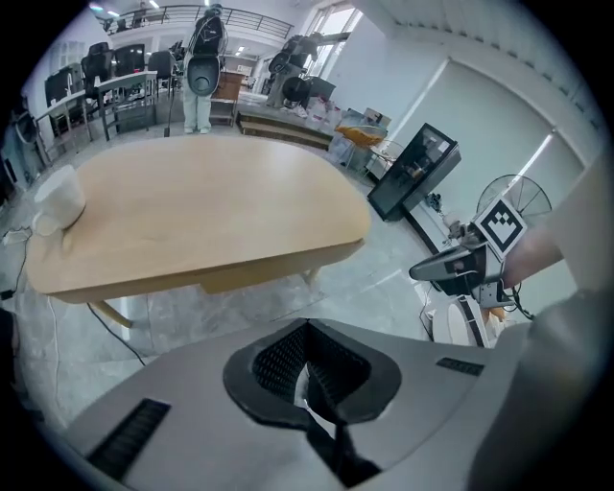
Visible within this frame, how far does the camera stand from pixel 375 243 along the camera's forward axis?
121.0 cm

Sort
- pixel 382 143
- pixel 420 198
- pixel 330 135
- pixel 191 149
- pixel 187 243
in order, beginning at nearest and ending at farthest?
pixel 187 243
pixel 191 149
pixel 420 198
pixel 382 143
pixel 330 135

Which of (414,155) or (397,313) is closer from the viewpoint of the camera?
(397,313)

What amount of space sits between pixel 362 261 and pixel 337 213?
737mm

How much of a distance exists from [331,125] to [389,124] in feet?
3.594

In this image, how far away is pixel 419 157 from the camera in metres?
1.060

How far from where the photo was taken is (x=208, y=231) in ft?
0.695

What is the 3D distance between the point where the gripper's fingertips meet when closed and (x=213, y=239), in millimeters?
200

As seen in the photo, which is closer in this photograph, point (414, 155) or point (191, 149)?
point (191, 149)

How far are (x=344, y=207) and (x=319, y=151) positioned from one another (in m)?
2.275

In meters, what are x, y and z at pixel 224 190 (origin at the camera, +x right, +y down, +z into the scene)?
(-0.181, -0.115, 0.272)

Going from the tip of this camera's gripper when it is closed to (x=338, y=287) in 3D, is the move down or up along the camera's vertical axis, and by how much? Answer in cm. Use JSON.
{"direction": "down", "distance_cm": 20.0}

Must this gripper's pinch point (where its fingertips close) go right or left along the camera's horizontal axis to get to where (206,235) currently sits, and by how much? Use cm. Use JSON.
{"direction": "left", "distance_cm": 17.5}

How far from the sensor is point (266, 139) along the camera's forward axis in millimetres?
1662

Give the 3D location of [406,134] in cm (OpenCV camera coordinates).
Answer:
(155.8, -174.8, 170.7)

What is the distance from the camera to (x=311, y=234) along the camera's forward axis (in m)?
0.297

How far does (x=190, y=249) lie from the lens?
18.4 cm

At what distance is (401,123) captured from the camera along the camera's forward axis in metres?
1.655

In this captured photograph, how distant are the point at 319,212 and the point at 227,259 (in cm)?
23.4

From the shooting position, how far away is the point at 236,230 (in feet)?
0.767

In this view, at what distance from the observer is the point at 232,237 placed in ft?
0.736

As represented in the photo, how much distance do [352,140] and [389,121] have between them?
3.568ft

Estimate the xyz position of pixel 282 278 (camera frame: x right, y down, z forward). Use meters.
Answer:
(-0.133, 0.178, 0.713)

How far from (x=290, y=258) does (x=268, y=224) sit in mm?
77

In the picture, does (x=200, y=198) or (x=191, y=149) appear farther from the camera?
(x=191, y=149)

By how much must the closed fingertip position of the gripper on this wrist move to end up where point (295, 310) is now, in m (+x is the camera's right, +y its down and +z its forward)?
(-0.069, 0.263, 0.536)

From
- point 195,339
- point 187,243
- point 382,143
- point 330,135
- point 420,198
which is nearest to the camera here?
point 187,243
